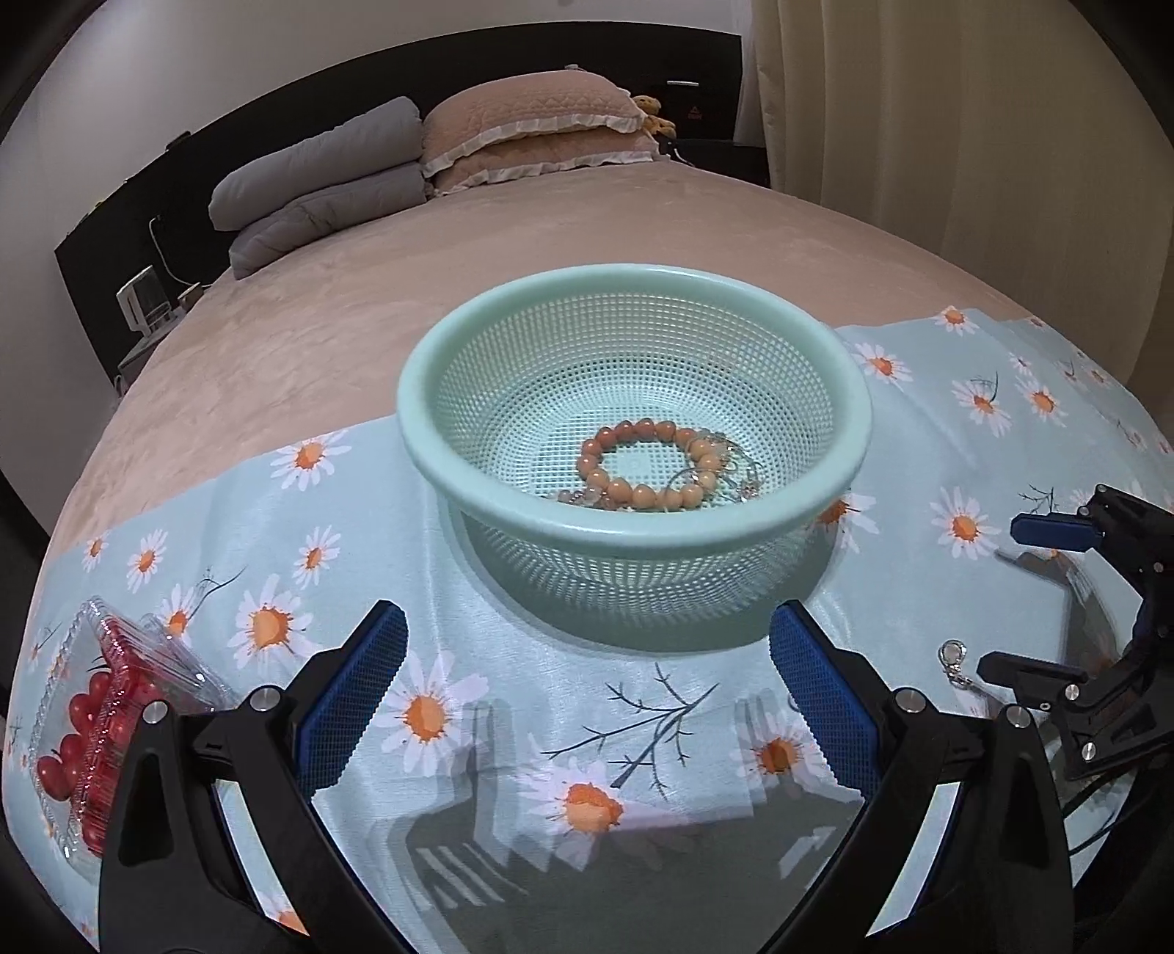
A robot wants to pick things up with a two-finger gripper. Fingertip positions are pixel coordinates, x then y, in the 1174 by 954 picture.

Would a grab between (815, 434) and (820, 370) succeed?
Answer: No

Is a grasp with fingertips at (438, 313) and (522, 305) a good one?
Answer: No

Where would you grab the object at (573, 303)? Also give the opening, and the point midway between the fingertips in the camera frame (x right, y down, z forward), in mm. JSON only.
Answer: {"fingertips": [[736, 487], [786, 639]], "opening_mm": 64, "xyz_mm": [60, 27, 147]}

